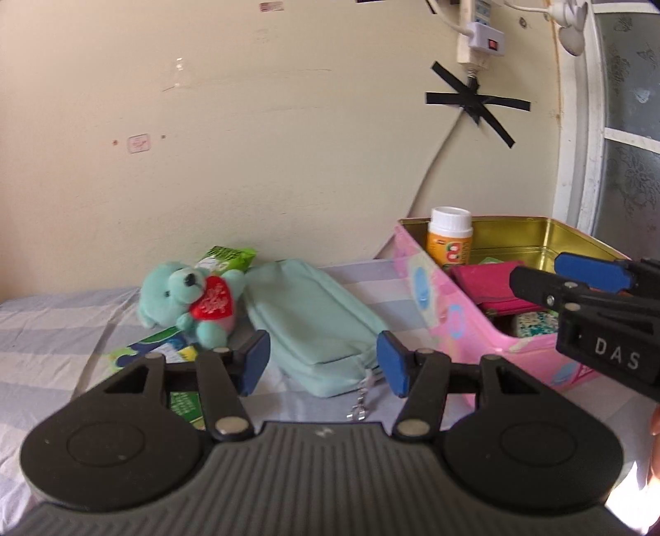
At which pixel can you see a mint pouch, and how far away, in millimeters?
(314, 313), 313 millimeters

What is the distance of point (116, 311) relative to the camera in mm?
355

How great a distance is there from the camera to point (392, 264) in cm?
46.6

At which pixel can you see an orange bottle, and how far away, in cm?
[451, 243], 31.8 cm

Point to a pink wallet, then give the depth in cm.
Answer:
(487, 284), 28.4 cm

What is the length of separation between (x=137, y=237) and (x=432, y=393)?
46.4cm

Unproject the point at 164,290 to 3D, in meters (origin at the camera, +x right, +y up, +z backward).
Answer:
(-0.155, -0.024, -0.275)

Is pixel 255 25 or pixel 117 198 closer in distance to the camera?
pixel 255 25

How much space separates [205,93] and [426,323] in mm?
399

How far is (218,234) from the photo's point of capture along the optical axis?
433 millimetres

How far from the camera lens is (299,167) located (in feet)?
1.359

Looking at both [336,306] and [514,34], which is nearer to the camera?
[336,306]

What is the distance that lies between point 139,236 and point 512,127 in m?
0.654

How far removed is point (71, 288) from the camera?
0.413 metres

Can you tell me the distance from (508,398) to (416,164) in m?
0.431

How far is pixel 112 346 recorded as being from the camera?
28.8 centimetres

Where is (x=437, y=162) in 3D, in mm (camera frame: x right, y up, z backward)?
(182, 164, -444)

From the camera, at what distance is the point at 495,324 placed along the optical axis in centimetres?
27.4

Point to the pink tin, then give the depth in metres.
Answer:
[433,305], 0.288 metres

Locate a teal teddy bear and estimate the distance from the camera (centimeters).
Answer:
[194, 297], 27.6 centimeters

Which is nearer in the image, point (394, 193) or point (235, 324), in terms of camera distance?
point (235, 324)

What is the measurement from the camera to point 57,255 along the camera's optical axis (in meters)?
0.385
